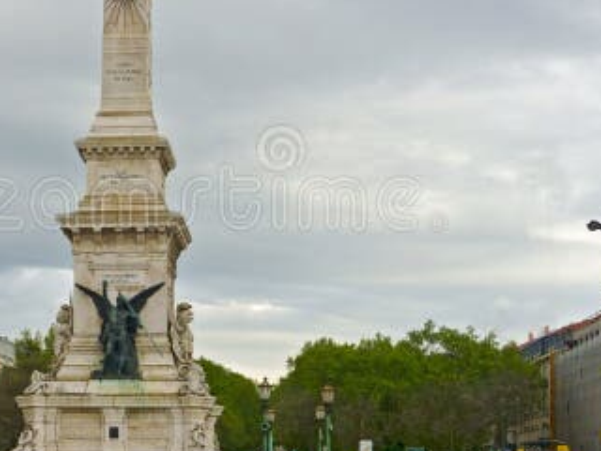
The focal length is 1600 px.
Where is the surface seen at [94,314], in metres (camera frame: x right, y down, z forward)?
(-6.90, 3.00, 53.35)

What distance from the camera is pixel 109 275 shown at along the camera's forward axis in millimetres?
53567

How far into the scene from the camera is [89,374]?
52552 millimetres

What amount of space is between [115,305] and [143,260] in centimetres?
199

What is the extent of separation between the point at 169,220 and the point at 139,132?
134 inches

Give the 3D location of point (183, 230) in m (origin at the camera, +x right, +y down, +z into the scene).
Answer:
(-4.12, 0.17, 55.92)

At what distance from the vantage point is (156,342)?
53.1 meters

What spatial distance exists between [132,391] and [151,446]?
1.83 meters

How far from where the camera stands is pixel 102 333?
52.2 meters

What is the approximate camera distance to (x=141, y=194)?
54012 mm

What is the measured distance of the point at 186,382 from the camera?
5230 centimetres

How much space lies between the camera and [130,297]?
5300cm

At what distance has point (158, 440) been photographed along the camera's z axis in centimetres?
5122

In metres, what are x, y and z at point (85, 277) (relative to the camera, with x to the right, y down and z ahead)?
(-7.26, 1.75, 53.62)

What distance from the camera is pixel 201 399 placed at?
51549 mm

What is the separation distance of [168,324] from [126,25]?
426 inches

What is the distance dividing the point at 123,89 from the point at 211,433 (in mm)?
12387

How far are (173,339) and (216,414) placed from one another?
117 inches
